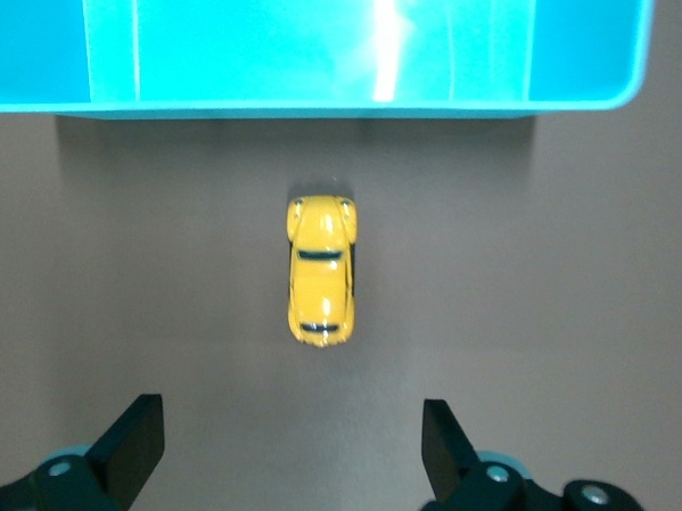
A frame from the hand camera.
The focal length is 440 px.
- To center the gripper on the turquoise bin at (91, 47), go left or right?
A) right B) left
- B)
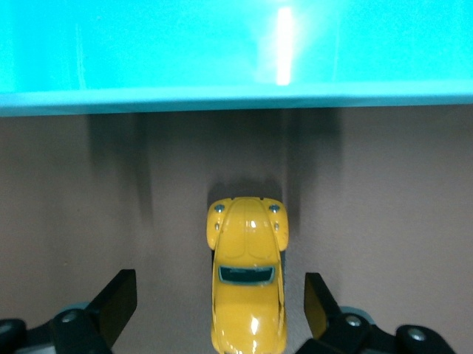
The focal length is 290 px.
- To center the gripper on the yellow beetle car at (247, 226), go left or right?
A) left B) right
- B)
